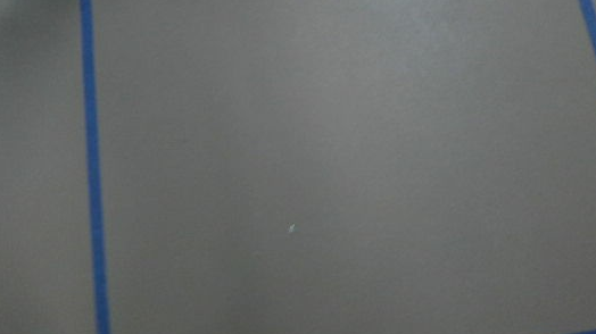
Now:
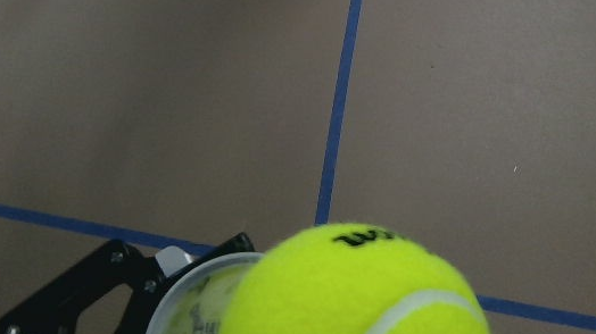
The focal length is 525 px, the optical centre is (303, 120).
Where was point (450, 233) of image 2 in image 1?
[246, 323]
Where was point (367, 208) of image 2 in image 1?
[154, 326]
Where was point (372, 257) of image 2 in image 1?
out of view
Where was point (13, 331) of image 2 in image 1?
out of view
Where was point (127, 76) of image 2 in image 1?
out of view
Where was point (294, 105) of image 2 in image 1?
[50, 234]
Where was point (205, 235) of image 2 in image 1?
out of view
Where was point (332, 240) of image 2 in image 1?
out of view
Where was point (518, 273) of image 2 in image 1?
out of view
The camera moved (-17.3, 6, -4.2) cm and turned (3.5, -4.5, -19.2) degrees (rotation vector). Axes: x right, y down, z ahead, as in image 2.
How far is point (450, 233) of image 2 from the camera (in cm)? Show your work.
In image 1: (246, 323)
Lens distortion: small
With the camera's turn undone = (246, 323) rotated by (-3.5, 4.5, 19.2) degrees = (216, 334)
Disparity in x = 216 − 450 = -234 px
Pixels from centre = 216 − 303 = -87 px
Depth = (focal length × move right − pixels from centre × move ahead) ÷ disparity = (525 × (-17.3) − (-87) × (-4.2)) ÷ (-234) = (-9082.5 − 365.4) ÷ (-234) = -9447.9 ÷ (-234) = 40.4 cm
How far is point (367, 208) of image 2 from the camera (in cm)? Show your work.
In image 1: (154, 326)
Lens distortion: small
With the camera's turn undone = (154, 326) rotated by (-3.5, 4.5, 19.2) degrees = (130, 304)
Disparity in x = 130 − 367 = -237 px
Pixels from centre = 130 − 303 = -173 px
Depth = (focal length × move right − pixels from centre × move ahead) ÷ disparity = (525 × (-17.3) − (-173) × (-4.2)) ÷ (-237) = (-9082.5 − 726.6) ÷ (-237) = -9809.1 ÷ (-237) = 41.4 cm
